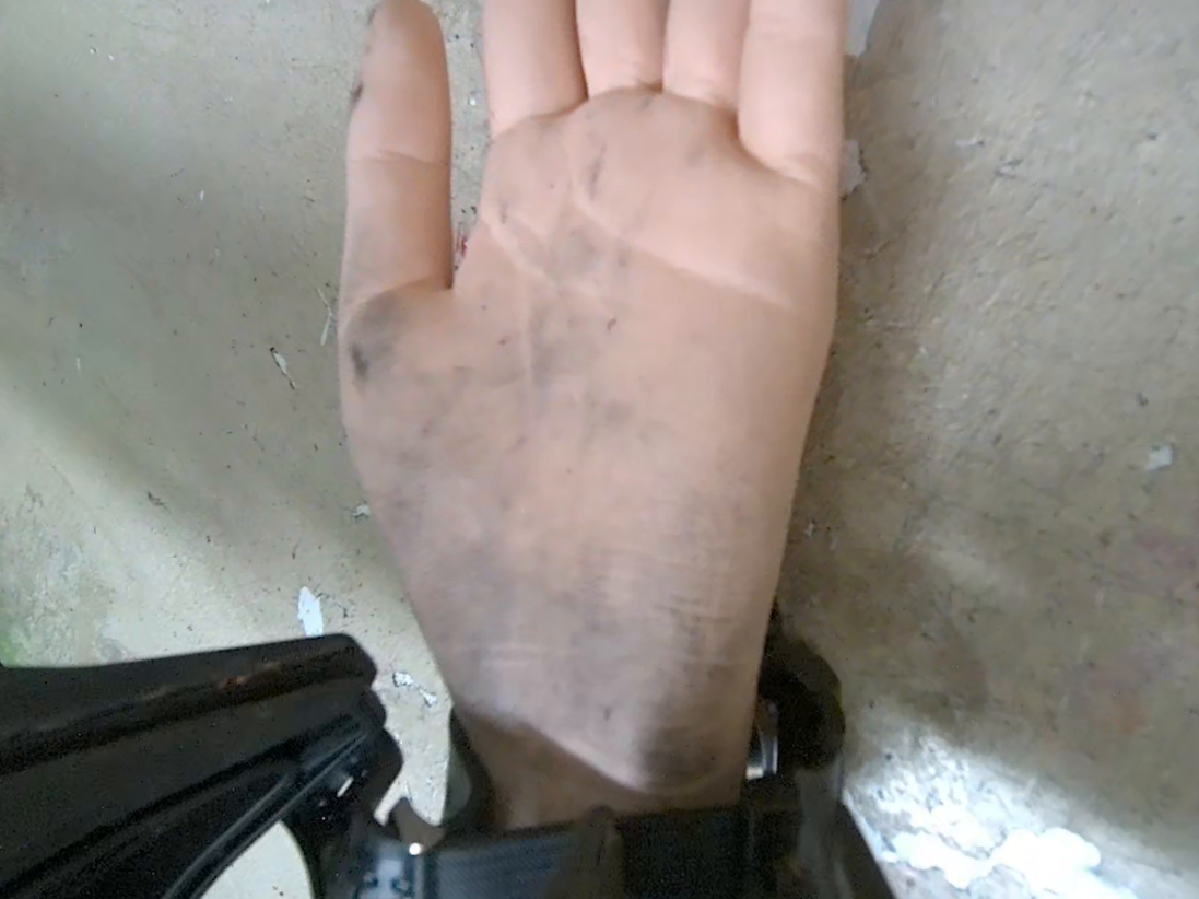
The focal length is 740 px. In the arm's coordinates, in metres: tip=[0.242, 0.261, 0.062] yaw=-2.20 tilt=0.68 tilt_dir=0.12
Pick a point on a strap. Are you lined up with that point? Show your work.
Strap: at (673, 897)
Spot straight below the gripper: (736, 822)
Error right in the image ≈ -0.007 m
Error up in the image ≈ -0.009 m
Image right, in the arm's axes = (cos(yaw), sin(yaw)) = (cos(-2.20), sin(-2.20)) = (-0.589, -0.808)
Image up, in the arm's axes = (-sin(yaw), cos(yaw)) = (0.808, -0.589)
Move = error right × image right + error up × image up = -0.007 × (-0.589, -0.808) + (-0.009) × (0.808, -0.589) = (-0.003, 0.011) m
New position = tip + move = (0.242, 0.261) + (-0.003, 0.011) = (0.239, 0.272) m
Distance to move = √((-0.003)² + 0.011²) = 0.011 m
Lined up (within 0.02 m)? 0.011 < 0.02, so yes
